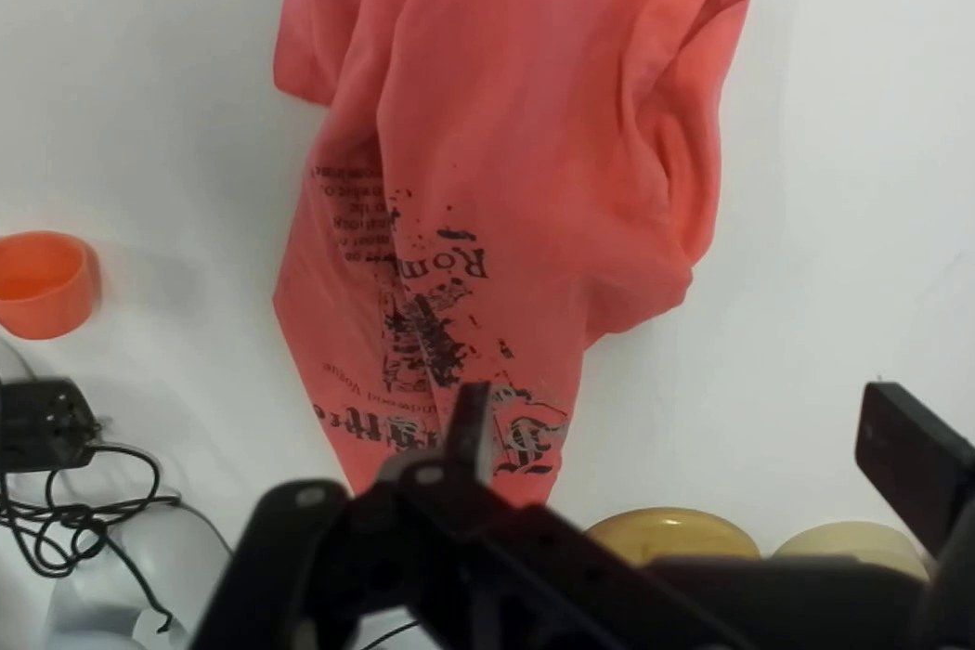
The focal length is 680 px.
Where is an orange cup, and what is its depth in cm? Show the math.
Location: (32, 267)
Edge pixels: (26, 232), (35, 339)
Apparent size = √((35 - 26)² + (339 - 232)²) = 107 px
True size ≈ 6.3 cm
Distance = focal length × true size / apparent size = 680 × 6.3 / 107 = 40.0 cm
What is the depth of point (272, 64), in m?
0.347
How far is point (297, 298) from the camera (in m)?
0.373
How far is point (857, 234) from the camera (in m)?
0.393
